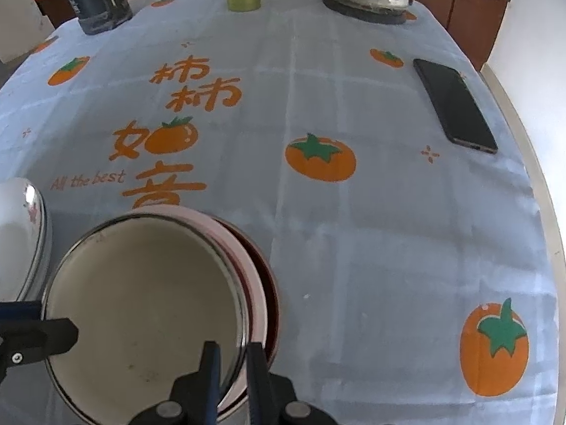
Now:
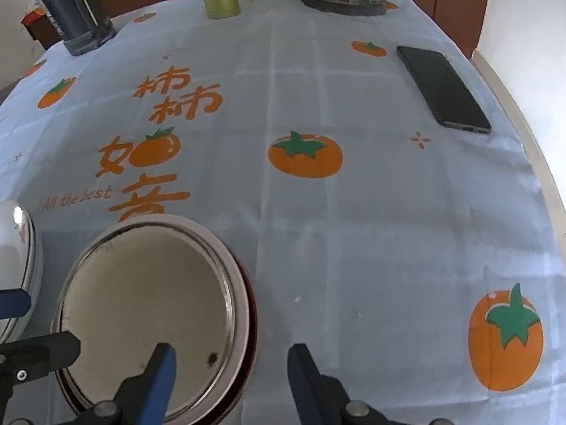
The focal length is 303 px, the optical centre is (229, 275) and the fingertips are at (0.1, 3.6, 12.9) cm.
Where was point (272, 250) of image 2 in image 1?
[286, 248]
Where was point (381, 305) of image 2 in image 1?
[384, 308]
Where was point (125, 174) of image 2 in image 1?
[140, 160]
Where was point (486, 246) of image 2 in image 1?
[484, 261]
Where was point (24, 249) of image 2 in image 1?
[35, 228]
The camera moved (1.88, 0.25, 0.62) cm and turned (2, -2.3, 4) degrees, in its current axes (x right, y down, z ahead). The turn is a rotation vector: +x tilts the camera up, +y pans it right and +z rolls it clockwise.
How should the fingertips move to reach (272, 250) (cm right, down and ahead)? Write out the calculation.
Match in image 1: (286, 248)
Lens distortion: small
Corrected for the turn = (286, 248) rotated by (-2, 2.3, -4) degrees = (297, 254)
Disparity in x = 297 - 272 = 25 px
Pixels from centre = 297 - 229 = 68 px
Depth = (focal length * move right - pixels from centre * move ahead) / disparity = (303 * 1.88 - 68 * 0.62) / 25 = (569.64 - 42.16) / 25 = 527.48 / 25 = 21.1 cm
Right of the camera = (x - centre x) * depth / focal length = (272 - 229) * 21.1 / 303 = 3.0 cm
Down from the camera = (y - centre y) * depth / focal length = (250 - 275) * 21.1 / 303 = -1.7 cm
From the fingertips = (right, down, depth) - fingertips = (3.0, -1.7, 21.1) - (0.1, 3.6, 12.9) = (2.9, -5.3, 8.2) cm
Would closing now pinch that exact spot? no
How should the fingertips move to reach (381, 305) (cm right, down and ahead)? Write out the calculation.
Match in image 1: (384, 308)
Lens distortion: too large to triangulate
Depth by eye ≈ 18.6 cm
Right of the camera ≈ 10.3 cm
Down from the camera ≈ 2.0 cm
From the fingertips = (right, down, depth) - fingertips = (10.3, 2.0, 18.6) - (0.1, 3.6, 12.9) = (10.2, -1.6, 5.7) cm
Would closing now pinch that exact spot? no
